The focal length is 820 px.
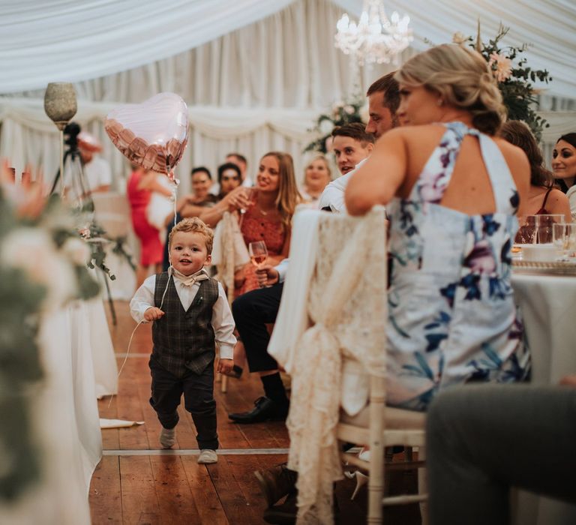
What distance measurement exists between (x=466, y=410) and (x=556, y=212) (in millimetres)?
2417

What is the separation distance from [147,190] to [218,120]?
1279mm

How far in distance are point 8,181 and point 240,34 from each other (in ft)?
28.3

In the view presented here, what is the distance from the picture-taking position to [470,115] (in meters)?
2.08

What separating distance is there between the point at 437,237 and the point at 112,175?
783 cm

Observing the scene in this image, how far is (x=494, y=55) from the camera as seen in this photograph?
4.25m

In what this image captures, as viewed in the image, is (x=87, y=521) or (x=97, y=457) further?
(x=97, y=457)

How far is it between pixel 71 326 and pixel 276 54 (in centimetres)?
732

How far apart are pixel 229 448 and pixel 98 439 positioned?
550mm

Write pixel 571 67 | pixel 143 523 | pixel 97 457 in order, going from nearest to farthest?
pixel 143 523
pixel 97 457
pixel 571 67

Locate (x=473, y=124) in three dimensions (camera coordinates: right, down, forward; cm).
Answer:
(48, -35, 210)

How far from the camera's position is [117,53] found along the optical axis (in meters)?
7.07

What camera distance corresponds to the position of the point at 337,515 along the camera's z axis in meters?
2.30

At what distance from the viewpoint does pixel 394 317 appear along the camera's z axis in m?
1.98

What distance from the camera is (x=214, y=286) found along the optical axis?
10.6 ft

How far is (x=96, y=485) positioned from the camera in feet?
9.38

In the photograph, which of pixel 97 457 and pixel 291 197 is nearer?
pixel 97 457

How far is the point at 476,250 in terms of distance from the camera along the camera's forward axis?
6.47 ft

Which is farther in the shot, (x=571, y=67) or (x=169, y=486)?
(x=571, y=67)

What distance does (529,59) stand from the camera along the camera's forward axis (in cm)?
579

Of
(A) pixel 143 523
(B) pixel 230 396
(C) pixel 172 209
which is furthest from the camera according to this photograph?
(C) pixel 172 209

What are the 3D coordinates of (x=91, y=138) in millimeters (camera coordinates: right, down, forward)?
(-2018, -1272, 8406)

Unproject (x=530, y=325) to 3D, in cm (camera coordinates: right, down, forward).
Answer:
(63, 16, 214)
